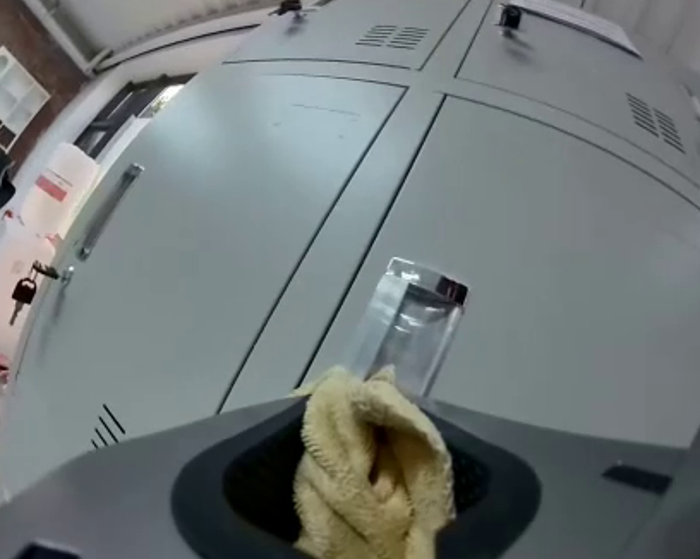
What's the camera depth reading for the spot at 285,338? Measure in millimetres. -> The depth is 127 mm.
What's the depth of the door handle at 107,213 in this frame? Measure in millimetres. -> Depth: 191 mm.
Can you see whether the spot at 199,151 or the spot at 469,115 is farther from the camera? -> The spot at 199,151 lies farther out.
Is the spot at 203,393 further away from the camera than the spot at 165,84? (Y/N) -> N
